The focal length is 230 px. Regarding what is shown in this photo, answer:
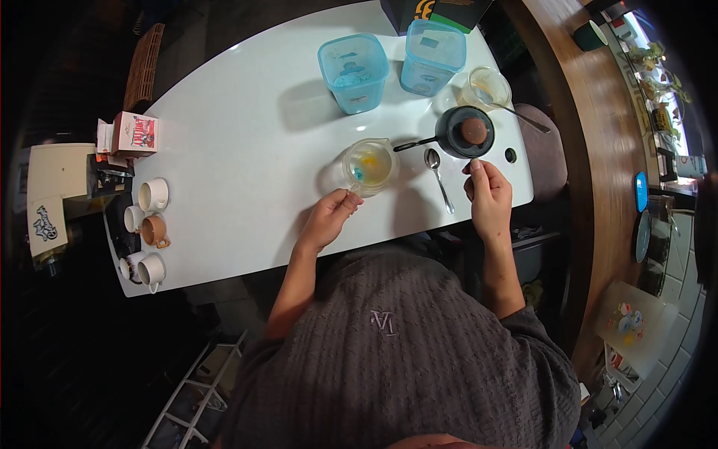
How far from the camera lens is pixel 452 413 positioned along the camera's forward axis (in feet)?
0.415

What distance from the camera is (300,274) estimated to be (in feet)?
1.200

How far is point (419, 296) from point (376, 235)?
20.2 centimetres

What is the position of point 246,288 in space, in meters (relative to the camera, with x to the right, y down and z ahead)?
(-0.879, 0.430, 1.553)

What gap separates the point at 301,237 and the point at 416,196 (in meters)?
0.241

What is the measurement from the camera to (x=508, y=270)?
0.952 ft

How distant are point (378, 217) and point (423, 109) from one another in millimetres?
248

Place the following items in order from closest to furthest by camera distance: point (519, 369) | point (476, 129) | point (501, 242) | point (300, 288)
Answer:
point (519, 369) → point (476, 129) → point (501, 242) → point (300, 288)

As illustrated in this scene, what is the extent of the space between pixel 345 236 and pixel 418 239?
0.236m

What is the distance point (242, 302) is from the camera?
5.216ft

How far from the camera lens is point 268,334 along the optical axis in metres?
0.366

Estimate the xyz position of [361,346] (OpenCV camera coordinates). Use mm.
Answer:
(0, 112, 205)

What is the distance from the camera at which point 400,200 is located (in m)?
0.454

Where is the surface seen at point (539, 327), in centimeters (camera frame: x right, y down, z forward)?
(27.3, 14.8, 25.4)

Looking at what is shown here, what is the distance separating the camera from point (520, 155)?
42.6 cm

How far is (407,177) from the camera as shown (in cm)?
44.5

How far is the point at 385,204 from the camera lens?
45.2 centimetres

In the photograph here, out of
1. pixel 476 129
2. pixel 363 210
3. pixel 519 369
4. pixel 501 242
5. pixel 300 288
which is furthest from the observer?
pixel 363 210

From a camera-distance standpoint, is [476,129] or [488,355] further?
[476,129]

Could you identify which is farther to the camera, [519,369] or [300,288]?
[300,288]

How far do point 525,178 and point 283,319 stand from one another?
0.597 m

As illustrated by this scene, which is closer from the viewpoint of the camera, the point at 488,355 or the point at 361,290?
the point at 488,355

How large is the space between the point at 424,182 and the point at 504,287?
255 mm
